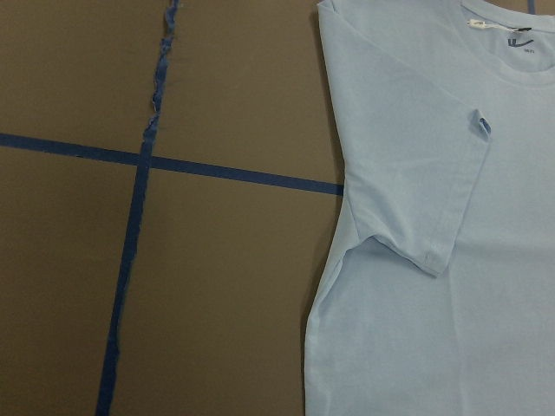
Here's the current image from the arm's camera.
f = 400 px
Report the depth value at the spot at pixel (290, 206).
It's 13.6 in away.
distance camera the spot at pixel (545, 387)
Roughly 14.2 in.
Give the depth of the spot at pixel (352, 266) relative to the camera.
I'd say 13.5 in.
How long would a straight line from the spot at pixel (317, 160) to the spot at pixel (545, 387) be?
Best guess: 11.4 in.
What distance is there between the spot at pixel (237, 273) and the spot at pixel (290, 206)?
About 2.9 in, straight-line.
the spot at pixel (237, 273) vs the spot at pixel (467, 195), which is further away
Farther: the spot at pixel (467, 195)
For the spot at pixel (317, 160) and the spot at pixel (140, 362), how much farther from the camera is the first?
About 2.8 in further away.
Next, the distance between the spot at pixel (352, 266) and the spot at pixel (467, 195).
The distance is about 5.6 in.
